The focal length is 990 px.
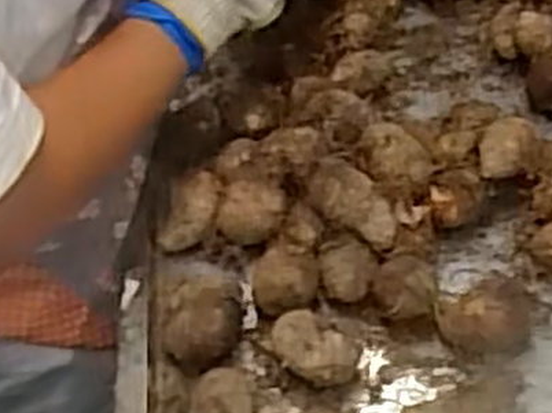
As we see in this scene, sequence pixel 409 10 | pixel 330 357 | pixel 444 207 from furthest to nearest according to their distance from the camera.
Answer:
pixel 409 10 → pixel 444 207 → pixel 330 357

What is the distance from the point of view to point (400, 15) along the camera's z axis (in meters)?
0.872

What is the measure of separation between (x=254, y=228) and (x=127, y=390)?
14.3 cm

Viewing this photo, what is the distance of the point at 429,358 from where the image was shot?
24.67 inches

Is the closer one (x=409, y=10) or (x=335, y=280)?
(x=335, y=280)

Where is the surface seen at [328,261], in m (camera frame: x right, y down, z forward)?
(0.035, 0.036, 0.651)

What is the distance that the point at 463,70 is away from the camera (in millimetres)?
815

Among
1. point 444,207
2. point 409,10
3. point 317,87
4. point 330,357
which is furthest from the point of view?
point 409,10

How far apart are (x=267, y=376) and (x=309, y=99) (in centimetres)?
21.7

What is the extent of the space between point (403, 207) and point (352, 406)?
13.8cm

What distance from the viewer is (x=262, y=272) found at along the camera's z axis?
659 mm

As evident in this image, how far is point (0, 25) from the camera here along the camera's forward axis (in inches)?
22.91

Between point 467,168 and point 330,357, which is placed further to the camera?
point 467,168

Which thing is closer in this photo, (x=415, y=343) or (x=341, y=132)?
(x=415, y=343)

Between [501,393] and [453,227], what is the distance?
0.149 metres

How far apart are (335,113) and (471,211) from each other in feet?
0.396

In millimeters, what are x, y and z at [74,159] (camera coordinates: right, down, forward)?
(-129, -30, 661)

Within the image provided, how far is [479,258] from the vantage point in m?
0.677

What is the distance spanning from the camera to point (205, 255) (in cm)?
70.6

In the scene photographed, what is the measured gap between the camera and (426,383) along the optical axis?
24.25 inches

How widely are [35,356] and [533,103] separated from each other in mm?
411

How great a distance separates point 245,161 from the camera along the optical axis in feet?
2.384

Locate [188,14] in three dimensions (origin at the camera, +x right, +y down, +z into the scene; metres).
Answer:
(-0.059, -0.132, 0.695)
